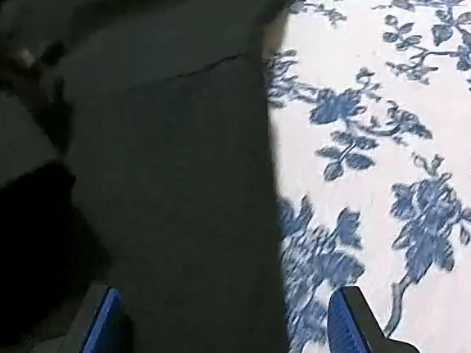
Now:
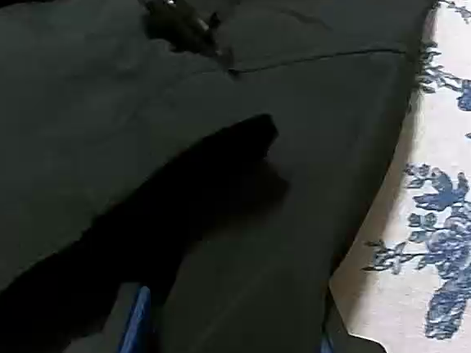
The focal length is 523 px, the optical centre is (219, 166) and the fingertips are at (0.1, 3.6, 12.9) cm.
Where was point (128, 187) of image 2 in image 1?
out of view
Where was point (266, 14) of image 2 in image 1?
[112, 34]
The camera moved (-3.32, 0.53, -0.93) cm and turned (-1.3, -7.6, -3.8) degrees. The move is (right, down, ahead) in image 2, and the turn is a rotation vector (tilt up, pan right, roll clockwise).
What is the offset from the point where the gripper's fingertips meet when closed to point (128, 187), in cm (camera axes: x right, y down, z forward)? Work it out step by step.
In image 1: out of view, so can't triangulate
Depth ≈ 12.8 cm
Right of the camera = (x - centre x) · depth / focal length = (128 - 219) · 12.8 / 523 = -2.2 cm
Down from the camera = (y - centre y) · depth / focal length = (187 - 166) · 12.8 / 523 = 0.5 cm
Offset = (right, down, depth) - fingertips = (-2.2, 0.5, 12.8) - (0.1, 3.6, 12.9) = (-2.3, -3.1, -0.1) cm
Would the fingertips close on that exact spot? no
